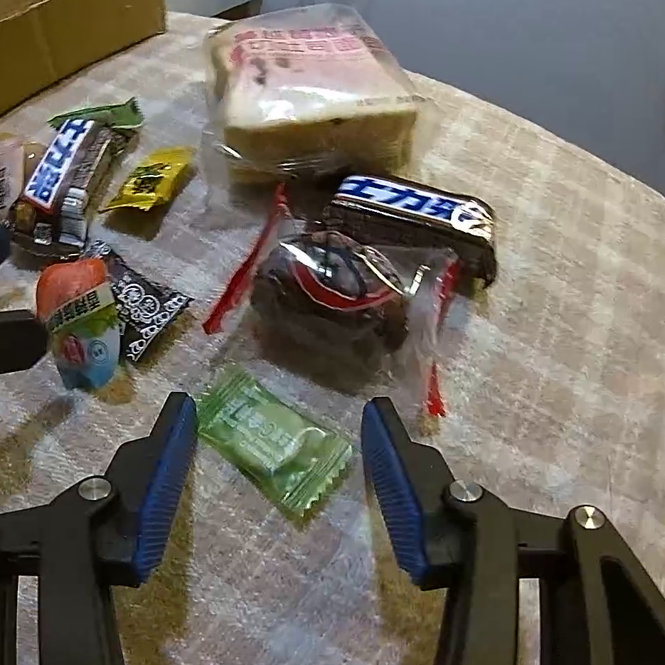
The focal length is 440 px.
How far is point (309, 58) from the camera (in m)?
0.170
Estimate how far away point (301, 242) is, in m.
0.124
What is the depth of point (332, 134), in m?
0.156
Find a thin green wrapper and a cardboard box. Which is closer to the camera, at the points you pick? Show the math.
Thin green wrapper: at (285, 454), depth ≈ 12.0 cm
Cardboard box: at (32, 30), depth ≈ 20.4 cm
Comparison: 12.0 < 20.4
Answer: thin green wrapper
